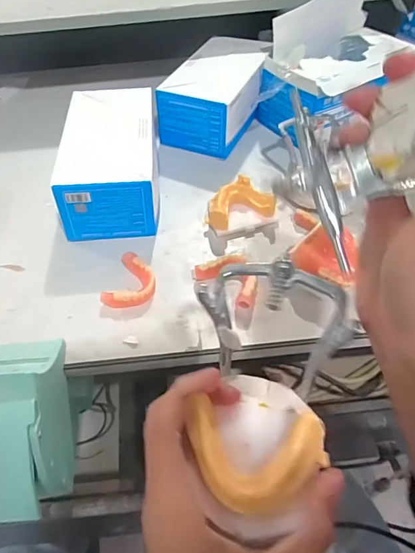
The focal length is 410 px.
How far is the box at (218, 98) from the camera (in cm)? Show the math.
Edges: (220, 36), (219, 159)
True size ≈ 16.8 cm
Size in the image = √((220 - 219)² + (159 - 36)²) = 123 px
Depth = focal length · true size / size in the image = 410 · 16.8 / 123 = 56.0 cm
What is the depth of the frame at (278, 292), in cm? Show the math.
Edges: (197, 298), (352, 298)
True size ≈ 9.1 cm
Size in the image = 352 - 197 = 155 px
Depth = focal length · true size / size in the image = 410 · 9.1 / 155 = 24.1 cm
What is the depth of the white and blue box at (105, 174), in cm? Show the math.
Edges: (104, 90), (104, 239)
True size ≈ 17.4 cm
Size in the image = 239 - 90 = 149 px
Depth = focal length · true size / size in the image = 410 · 17.4 / 149 = 47.9 cm
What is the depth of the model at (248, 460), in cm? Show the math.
Edges: (256, 377), (256, 547)
True size ≈ 8.9 cm
Size in the image = 547 - 377 = 170 px
Depth = focal length · true size / size in the image = 410 · 8.9 / 170 = 21.5 cm
